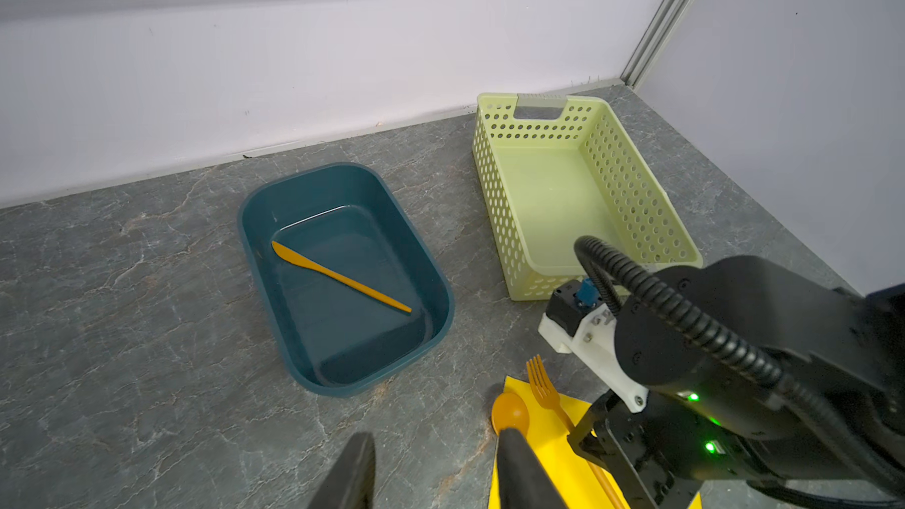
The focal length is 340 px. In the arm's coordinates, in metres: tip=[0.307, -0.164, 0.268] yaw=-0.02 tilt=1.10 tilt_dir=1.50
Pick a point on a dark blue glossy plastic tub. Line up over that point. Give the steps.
Dark blue glossy plastic tub: at (329, 210)
Where the gripper would land: (395, 503)
Error right in the image ≈ -0.103 m
Error up in the image ≈ 0.298 m
Image right, in the arm's axes = (cos(yaw), sin(yaw)) = (cos(-0.02), sin(-0.02)) = (1.000, -0.020)
Image up, in the arm's axes = (-sin(yaw), cos(yaw)) = (0.020, 1.000)
Move = error right * image right + error up * image up = -0.103 * (1.000, -0.020) + 0.298 * (0.020, 1.000) = (-0.097, 0.300) m
Target = tip + move = (0.307, -0.164) + (-0.097, 0.300) = (0.210, 0.136) m
Distance to move = sqrt((-0.097)^2 + 0.300^2) = 0.315 m
Already lined up (within 0.02 m)? 0.315 >= 0.02, so no
